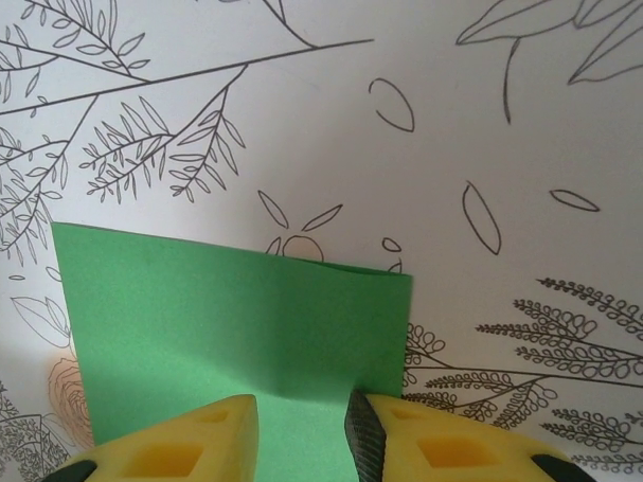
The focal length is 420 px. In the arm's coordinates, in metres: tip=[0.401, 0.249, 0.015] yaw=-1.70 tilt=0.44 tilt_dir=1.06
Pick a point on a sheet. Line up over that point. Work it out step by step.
Sheet: at (230, 307)
Where the gripper would land: (316, 404)
Error right in the image: about -0.022 m
Error up in the image: about 0.021 m
Image right, in the arm's axes = (cos(yaw), sin(yaw)) = (cos(-1.70), sin(-1.70)) = (-0.129, -0.992)
Image up, in the arm's axes = (-sin(yaw), cos(yaw)) = (0.992, -0.129)
Move = error right * image right + error up * image up = -0.022 * (-0.129, -0.992) + 0.021 * (0.992, -0.129) = (0.024, 0.019) m
Goal = tip + move = (0.401, 0.249) + (0.024, 0.019) = (0.425, 0.268) m
Distance to move = sqrt(0.024^2 + 0.019^2) = 0.031 m
Lined up before moving (within 0.02 m)? 0.031 >= 0.02, so no
